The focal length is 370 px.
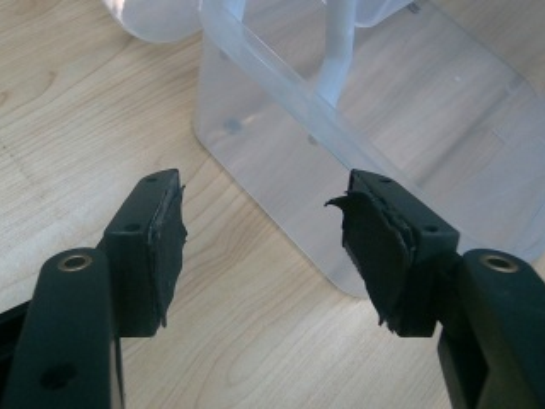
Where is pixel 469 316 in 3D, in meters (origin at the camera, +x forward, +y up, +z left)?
(0.070, -0.020, -0.035)

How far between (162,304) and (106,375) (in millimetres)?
35

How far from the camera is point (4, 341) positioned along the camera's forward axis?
6.3 cm

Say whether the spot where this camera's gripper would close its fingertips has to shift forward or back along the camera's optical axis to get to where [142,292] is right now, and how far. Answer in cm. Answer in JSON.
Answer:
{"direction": "back", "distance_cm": 3.0}

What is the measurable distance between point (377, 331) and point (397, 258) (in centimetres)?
16.3

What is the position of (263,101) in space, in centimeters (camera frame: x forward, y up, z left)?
(17.9, 5.0, 0.5)

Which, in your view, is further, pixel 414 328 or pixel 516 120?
pixel 516 120

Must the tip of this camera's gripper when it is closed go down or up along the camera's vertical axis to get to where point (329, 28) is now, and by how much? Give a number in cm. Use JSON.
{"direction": "up", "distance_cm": 6.2}

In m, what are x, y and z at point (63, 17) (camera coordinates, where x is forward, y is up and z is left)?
(0.260, 0.139, 0.155)

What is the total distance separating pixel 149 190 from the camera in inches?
3.65

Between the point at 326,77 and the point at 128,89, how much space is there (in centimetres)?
16.0

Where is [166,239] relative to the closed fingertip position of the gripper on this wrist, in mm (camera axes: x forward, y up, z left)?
(-23, -13, 20)

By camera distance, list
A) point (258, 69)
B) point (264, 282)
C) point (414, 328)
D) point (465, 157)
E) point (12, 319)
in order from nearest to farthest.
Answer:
point (12, 319)
point (414, 328)
point (258, 69)
point (264, 282)
point (465, 157)

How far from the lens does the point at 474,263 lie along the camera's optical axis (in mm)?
74

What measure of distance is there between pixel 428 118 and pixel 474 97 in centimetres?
6.3

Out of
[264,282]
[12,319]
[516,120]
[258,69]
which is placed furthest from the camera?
[516,120]

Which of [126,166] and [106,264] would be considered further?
[126,166]

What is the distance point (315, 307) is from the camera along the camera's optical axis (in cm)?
22.4

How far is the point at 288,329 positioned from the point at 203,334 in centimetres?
4.9

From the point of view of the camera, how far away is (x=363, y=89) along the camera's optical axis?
312 millimetres

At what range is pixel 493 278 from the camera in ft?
0.23

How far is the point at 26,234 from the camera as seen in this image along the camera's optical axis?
19.3 centimetres

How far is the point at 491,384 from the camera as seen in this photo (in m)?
0.06

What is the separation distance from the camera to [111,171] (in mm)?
222

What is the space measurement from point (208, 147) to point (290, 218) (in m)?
0.07

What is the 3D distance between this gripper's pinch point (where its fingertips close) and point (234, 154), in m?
0.12

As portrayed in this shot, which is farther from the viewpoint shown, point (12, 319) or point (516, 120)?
point (516, 120)
